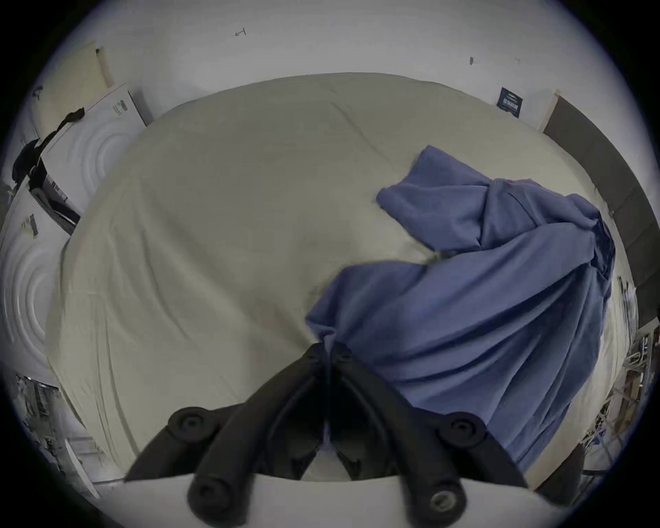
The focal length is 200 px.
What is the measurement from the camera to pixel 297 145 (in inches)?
7.68

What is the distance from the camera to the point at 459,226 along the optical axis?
0.428 ft

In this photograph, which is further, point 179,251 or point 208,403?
point 179,251

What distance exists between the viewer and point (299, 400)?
6.6 centimetres

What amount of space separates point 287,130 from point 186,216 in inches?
6.63

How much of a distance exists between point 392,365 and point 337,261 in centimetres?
7.6

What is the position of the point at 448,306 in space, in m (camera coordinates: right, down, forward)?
(0.076, 0.027, 0.110)

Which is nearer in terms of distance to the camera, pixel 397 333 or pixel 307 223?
pixel 397 333

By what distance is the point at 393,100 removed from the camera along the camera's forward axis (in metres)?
0.28

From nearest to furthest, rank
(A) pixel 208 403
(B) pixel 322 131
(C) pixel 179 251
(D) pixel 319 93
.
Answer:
(A) pixel 208 403, (C) pixel 179 251, (B) pixel 322 131, (D) pixel 319 93

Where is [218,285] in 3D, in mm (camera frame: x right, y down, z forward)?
(-79, 14, 124)

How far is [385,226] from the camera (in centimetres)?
14.0

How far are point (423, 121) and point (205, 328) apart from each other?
0.38 m

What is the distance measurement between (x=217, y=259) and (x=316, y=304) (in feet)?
0.28

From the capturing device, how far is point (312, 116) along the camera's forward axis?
9.30 inches

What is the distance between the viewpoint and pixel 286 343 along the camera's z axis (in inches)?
4.20

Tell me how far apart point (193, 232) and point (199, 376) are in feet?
0.40

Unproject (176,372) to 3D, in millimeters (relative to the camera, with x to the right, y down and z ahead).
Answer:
(-110, 77, 96)

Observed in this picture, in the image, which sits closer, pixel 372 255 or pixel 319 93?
pixel 372 255

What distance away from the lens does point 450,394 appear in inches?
3.79

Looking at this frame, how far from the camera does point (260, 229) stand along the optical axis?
142mm

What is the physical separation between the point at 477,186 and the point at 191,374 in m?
0.28

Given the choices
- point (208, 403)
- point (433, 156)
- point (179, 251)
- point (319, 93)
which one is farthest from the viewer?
point (319, 93)
